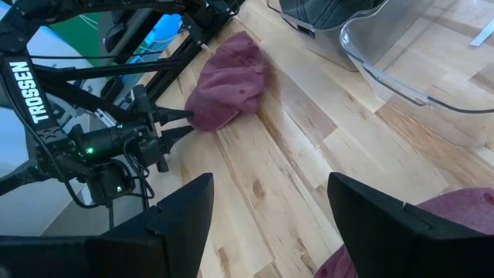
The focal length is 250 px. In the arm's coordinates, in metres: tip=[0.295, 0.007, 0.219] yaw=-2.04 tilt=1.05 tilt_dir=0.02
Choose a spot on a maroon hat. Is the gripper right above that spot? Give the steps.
Maroon hat: at (228, 88)
Where the gripper would land: (398, 239)
Gap right in the picture ≈ -0.197 m
Gap up in the picture ≈ 0.265 m
Picture right, in the arm's axes = (cos(yaw), sin(yaw)) = (cos(-2.04), sin(-2.04)) = (-0.452, -0.892)
Picture up, in the arm's axes = (-sin(yaw), cos(yaw)) = (0.892, -0.452)
Move = gap right × picture right + gap up × picture up = -0.197 × (-0.452, -0.892) + 0.265 × (0.892, -0.452) = (0.325, 0.056) m
Goal = tip + move = (0.295, 0.007) + (0.325, 0.056) = (0.620, 0.063) m
Distance to move = √(0.325² + 0.056²) = 0.330 m
Lined up (within 0.02 m)? 0.330 ≥ 0.02, so no
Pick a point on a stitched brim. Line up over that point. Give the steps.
Stitched brim: at (213, 113)
Where the gripper would land: (398, 239)
Gap right in the picture ≈ -0.250 m
Gap up in the picture ≈ 0.241 m
Picture right, in the arm's axes = (cos(yaw), sin(yaw)) = (cos(-2.04), sin(-2.04)) = (-0.452, -0.892)
Picture up, in the arm's axes = (-sin(yaw), cos(yaw)) = (0.892, -0.452)
Move = gap right × picture right + gap up × picture up = -0.250 × (-0.452, -0.892) + 0.241 × (0.892, -0.452) = (0.328, 0.114) m
Goal = tip + move = (0.295, 0.007) + (0.328, 0.114) = (0.623, 0.121) m
Distance to move = √(0.328² + 0.114²) = 0.347 m
Lined up before moving (within 0.02 m)? 0.347 ≥ 0.02, so no
